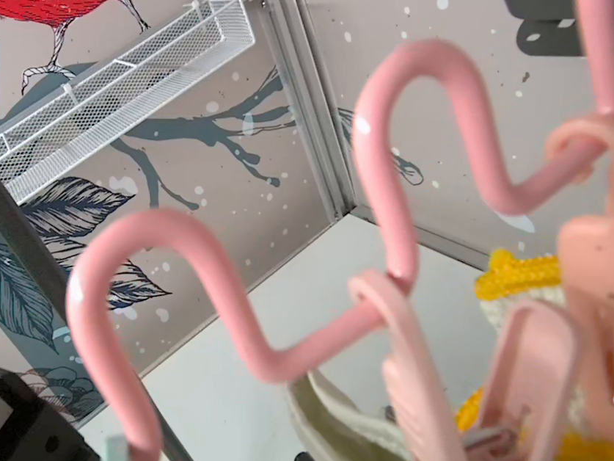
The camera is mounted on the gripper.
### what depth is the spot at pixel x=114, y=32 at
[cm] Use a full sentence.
The spot at pixel x=114, y=32 is at a depth of 58.5 cm.

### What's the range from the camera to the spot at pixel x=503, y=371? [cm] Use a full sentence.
The camera sees the spot at pixel x=503, y=371 at a depth of 12.5 cm.

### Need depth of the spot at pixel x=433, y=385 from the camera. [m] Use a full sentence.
The spot at pixel x=433, y=385 appears at a camera distance of 0.098 m.

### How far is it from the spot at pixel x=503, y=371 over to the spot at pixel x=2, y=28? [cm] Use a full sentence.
Measured point to point, the spot at pixel x=503, y=371 and the spot at pixel x=2, y=28 are 59.6 cm apart.

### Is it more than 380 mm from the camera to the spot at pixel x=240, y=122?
yes

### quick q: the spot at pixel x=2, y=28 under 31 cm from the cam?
no

